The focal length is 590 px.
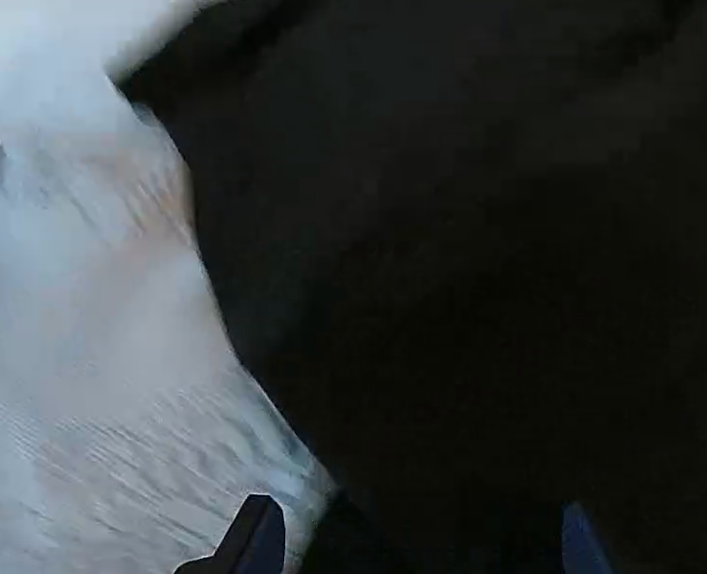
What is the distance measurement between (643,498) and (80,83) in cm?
26.5

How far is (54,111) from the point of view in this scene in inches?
8.96

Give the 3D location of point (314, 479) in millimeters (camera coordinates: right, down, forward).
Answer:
(-10, 48, 143)

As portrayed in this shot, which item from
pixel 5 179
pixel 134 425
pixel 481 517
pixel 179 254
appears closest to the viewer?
pixel 481 517

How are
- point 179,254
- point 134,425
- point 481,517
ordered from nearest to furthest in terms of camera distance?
point 481,517 < point 134,425 < point 179,254

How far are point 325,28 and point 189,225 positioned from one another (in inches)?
3.00

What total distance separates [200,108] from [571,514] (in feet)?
0.567

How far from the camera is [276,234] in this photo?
155 mm

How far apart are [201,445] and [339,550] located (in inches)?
1.84

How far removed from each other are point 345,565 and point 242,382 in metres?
0.057

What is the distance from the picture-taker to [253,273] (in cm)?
15.6

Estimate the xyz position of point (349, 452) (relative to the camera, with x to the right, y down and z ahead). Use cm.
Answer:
(-0.1, 3.8, 13.3)

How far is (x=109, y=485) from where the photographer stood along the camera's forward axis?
0.482 ft

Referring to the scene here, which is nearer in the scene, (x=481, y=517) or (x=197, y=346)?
(x=481, y=517)

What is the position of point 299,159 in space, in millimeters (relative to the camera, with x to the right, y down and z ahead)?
(-15, -35, 159)

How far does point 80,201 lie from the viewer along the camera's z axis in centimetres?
19.9

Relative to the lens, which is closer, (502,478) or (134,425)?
(502,478)

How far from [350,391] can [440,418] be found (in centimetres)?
2.2

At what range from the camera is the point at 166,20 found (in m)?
0.251

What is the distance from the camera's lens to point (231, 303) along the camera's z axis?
16.1cm

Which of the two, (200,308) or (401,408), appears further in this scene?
(200,308)

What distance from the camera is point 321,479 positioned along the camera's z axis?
5.60 inches

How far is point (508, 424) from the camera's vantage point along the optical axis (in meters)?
0.122
